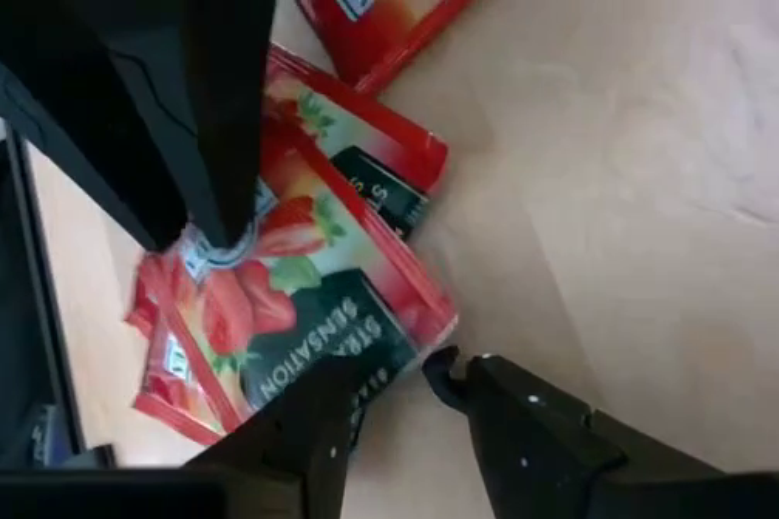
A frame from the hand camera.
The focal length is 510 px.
Prompt: State the lateral offset of the red strawberry sachet at (319, 292) with respect to the gripper tips. Give it in cm.
Response: Probably 2.1 centimeters to the left.

Prompt: what in-plane offset gets the end effector aligned with the red bag at (374, 31) in the wrist cam view
Give it in cm.
Response: Roughly 0.8 centimeters to the left and 6.9 centimeters up.

Prompt: Give the up/down error between the gripper's forward axis and the red strawberry sachet at (319, 292), measured in the wrist camera view. Give it in cm.
Response: Roughly 1.3 centimeters up.

Prompt: Along the line the hand is pointing, how far ahead of the fingertips does the red strawberry sachet at (319, 292) lie? Give it in cm.
Response: That'd be 1.0 centimeters.

